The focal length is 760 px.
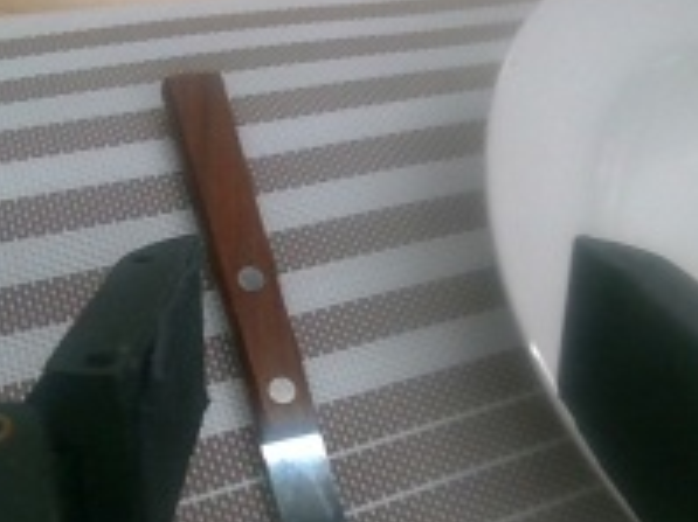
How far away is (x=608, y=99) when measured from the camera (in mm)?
206

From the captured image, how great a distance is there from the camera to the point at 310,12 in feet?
0.828

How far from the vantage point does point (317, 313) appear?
18.5 cm

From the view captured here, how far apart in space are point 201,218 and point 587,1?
0.118m

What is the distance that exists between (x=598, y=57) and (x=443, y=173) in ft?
0.164

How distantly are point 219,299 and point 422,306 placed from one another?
5.1 cm

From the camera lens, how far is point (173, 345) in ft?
0.286

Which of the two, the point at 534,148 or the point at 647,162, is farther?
the point at 647,162

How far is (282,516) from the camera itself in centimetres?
15.8

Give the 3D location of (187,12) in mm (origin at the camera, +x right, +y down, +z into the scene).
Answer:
(-52, -79, 242)

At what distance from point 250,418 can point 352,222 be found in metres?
0.060

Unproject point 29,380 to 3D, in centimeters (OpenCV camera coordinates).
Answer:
(-6.9, 2.6, 16.0)

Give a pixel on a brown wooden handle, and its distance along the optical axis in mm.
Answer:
[243,246], 180 mm

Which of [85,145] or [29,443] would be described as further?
[85,145]

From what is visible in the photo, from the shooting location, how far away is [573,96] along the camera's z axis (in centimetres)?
19.8

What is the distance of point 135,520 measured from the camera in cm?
7.6

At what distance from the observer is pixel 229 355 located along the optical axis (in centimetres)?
17.4

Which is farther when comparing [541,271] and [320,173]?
[320,173]
